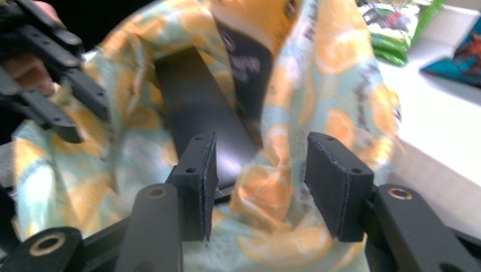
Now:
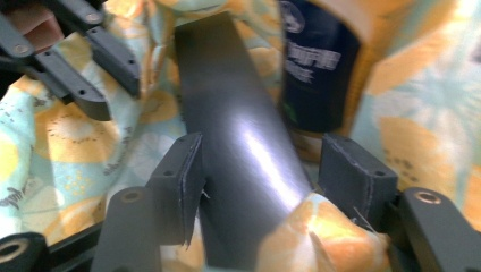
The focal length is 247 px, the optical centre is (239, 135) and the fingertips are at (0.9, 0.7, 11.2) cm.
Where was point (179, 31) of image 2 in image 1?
[159, 62]
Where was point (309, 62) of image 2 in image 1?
[244, 69]
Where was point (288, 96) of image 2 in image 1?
[238, 95]
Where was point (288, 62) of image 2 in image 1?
[234, 72]
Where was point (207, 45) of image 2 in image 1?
[179, 68]
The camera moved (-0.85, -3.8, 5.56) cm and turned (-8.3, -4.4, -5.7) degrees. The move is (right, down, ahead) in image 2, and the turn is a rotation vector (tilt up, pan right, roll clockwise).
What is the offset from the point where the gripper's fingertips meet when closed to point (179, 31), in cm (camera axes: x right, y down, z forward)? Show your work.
Same point in image 1: (159, 62)
Lens distortion: small
Without the rotation = (159, 62) rotated by (8.3, 4.4, 5.7) degrees = (185, 16)
Disparity in y = 16 − 31 = -15 px
Pixels from centre = 16 − 135 = -119 px
Depth = (focal length × move down − pixels from centre × move ahead) / disparity = (247 × (-3.8) − (-119) × 5.56) / (-15) = (-938.6 − (-661.64)) / (-15) = -276.96 / (-15) = 18.5 cm
Right of the camera = (x − centre x) × depth / focal length = (179 − 239) × 18.5 / 247 = -4.5 cm
Down from the camera = (y − centre y) × depth / focal length = (31 − 135) × 18.5 / 247 = -7.8 cm
Offset = (right, down, depth) − fingertips = (-4.5, -7.8, 18.5) − (0.9, 0.7, 11.2) = (-5.4, -8.5, 7.3) cm
Between the fingers? no
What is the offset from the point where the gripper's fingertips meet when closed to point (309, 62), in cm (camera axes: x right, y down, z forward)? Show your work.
Same point in image 1: (244, 69)
Lens distortion: small
Without the rotation = (244, 69) rotated by (8.3, 4.4, 5.7) degrees = (273, 30)
Disparity in x = 273 − 309 = -36 px
Pixels from centre = 273 − 239 = 34 px
Depth = (focal length × move right − pixels from centre × move ahead) / disparity = (247 × (-0.85) − 34 × 5.56) / (-36) = (-209.95 − 189.04) / (-36) = -398.99 / (-36) = 11.1 cm
Right of the camera = (x − centre x) × depth / focal length = (309 − 239) × 11.1 / 247 = 3.1 cm
Down from the camera = (y − centre y) × depth / focal length = (62 − 135) × 11.1 / 247 = -3.3 cm
Offset = (right, down, depth) − fingertips = (3.1, -3.3, 11.1) − (0.9, 0.7, 11.2) = (2.2, -4.0, -0.1) cm
Between the fingers? no
